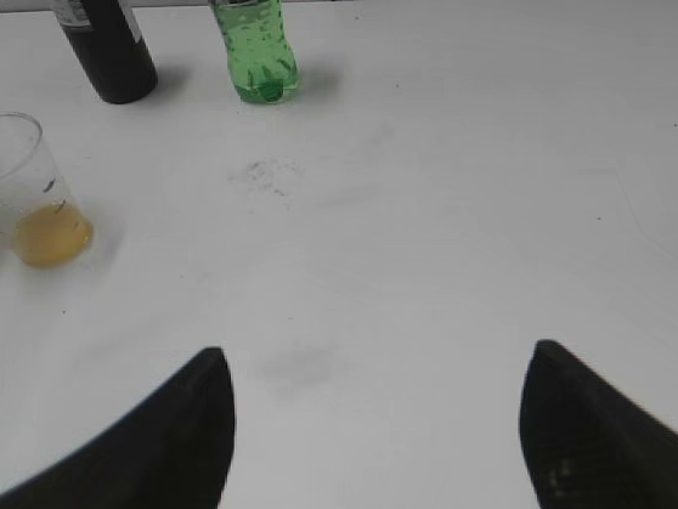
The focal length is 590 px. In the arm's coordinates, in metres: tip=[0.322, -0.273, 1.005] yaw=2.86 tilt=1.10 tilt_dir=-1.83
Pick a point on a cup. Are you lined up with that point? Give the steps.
Cup: at (40, 221)
Going straight down, the gripper lands: below the image
Gap right in the image ≈ -0.234 m
Gap up in the image ≈ 0.234 m
Image right, in the arm's axes = (cos(yaw), sin(yaw)) = (cos(2.86), sin(2.86)) = (-0.961, 0.278)
Image up, in the arm's axes = (-sin(yaw), cos(yaw)) = (-0.278, -0.961)
Move = gap right × image right + gap up × image up = -0.234 × (-0.961, 0.278) + 0.234 × (-0.278, -0.961) = (0.160, -0.290) m
Target = tip + move = (0.322, -0.273) + (0.160, -0.290) = (0.482, -0.563) m
Distance to move = √(0.160² + (-0.290)²) = 0.331 m
Lined up (within 0.02 m)? 0.331 ≥ 0.02, so no
